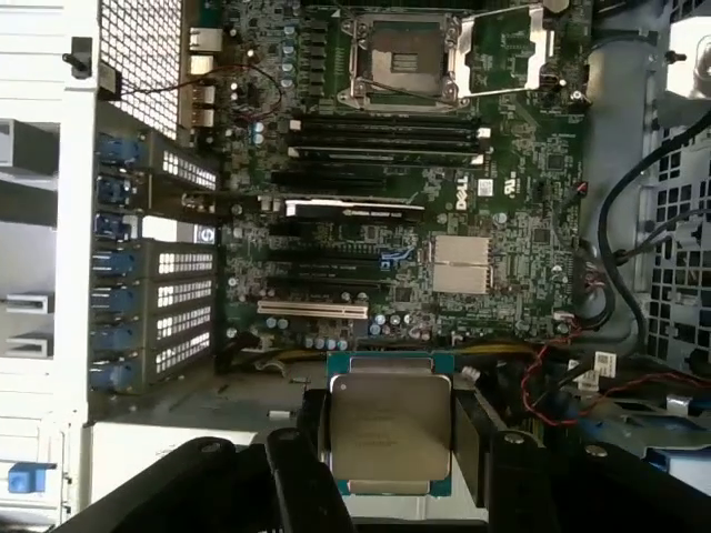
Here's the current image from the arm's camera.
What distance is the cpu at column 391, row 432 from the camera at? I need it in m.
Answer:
approximately 0.156m
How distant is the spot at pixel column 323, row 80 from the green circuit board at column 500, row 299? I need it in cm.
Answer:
approximately 22.3cm
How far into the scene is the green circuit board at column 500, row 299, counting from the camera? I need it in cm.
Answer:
approximately 34.8cm
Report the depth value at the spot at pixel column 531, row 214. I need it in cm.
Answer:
approximately 34.5cm
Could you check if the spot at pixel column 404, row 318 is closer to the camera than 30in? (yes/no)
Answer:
yes
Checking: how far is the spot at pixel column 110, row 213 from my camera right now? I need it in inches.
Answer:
approximately 9.4in
